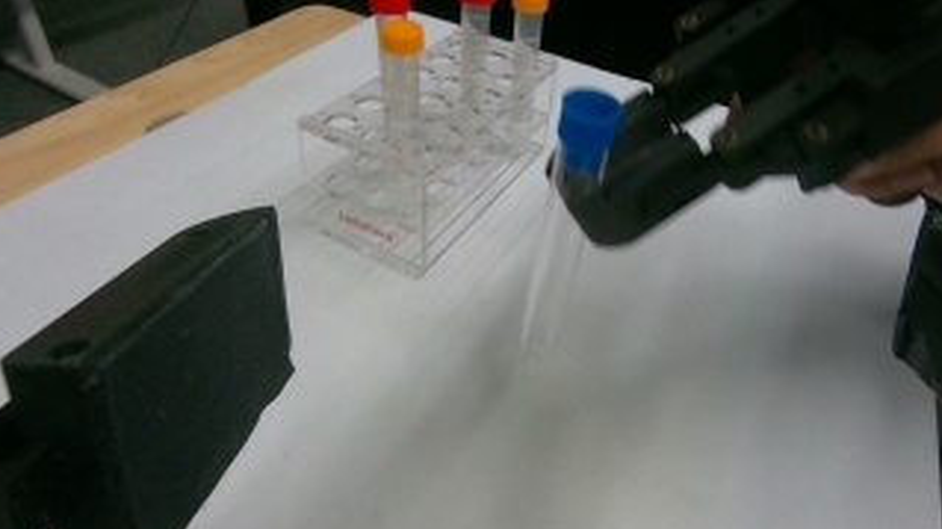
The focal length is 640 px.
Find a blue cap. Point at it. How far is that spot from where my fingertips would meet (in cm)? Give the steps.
Where the fingertips would meet: pixel (586, 253), depth ≈ 11.4 cm
Blue cap: pixel (589, 119), depth ≈ 16.9 cm
Forward = object depth − fingertip depth = 16.9 − 11.4 = 5.5 cm
Right of the fingertips ≈ 0.6 cm
Down from the fingertips ≈ -3.2 cm
Distance = √(forward² + right² + down²) = √(5.5² + 0.6² + (-3.2)²) = 6.4 cm
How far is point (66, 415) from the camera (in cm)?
5.5
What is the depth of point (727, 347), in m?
0.340
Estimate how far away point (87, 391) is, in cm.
5.5
